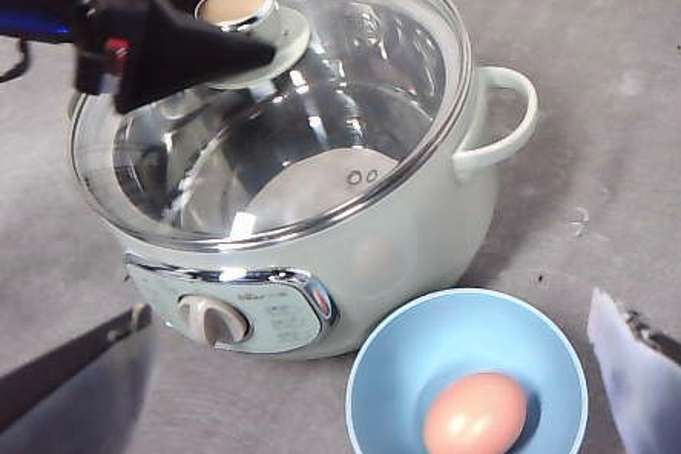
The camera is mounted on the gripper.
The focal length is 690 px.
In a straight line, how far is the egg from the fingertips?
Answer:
24.4 cm.
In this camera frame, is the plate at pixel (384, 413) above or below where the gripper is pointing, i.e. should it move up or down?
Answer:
Down.
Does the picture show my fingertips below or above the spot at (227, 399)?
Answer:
Above.
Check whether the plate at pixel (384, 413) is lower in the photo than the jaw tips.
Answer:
Yes.
